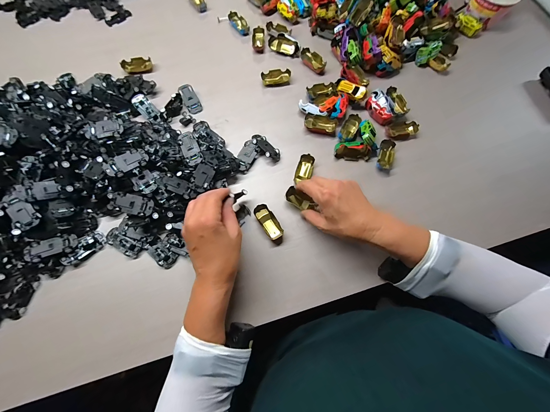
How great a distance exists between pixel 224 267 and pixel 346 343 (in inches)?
6.31

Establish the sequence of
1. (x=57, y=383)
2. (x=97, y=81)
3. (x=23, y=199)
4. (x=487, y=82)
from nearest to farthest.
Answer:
(x=23, y=199), (x=57, y=383), (x=97, y=81), (x=487, y=82)

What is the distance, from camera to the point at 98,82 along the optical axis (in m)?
0.481

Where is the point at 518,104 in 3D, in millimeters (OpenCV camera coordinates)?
(543, -225, 519)

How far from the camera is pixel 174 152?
16.74 inches

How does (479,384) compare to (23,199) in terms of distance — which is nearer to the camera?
(479,384)

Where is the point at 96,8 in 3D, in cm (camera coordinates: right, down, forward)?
(-44.2, -48.9, 57.7)

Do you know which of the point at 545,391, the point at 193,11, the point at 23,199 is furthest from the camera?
the point at 193,11

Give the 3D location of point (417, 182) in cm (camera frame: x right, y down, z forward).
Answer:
(27.8, -4.6, 45.4)

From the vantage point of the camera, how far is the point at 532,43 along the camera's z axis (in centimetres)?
55.5

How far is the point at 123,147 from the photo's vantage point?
0.390 metres

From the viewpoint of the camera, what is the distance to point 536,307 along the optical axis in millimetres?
274

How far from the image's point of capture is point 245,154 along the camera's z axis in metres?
0.442

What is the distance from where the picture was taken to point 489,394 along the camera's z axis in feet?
0.558

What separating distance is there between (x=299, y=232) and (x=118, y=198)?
294mm

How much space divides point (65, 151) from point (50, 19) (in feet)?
1.517

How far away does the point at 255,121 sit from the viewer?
49.0 cm

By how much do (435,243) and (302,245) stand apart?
19.1cm

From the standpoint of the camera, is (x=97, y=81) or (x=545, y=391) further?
(x=97, y=81)

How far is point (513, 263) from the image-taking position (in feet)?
1.024

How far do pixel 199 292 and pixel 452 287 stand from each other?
13.49 inches

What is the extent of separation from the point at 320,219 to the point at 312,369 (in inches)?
7.62

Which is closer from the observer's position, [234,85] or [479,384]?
[479,384]
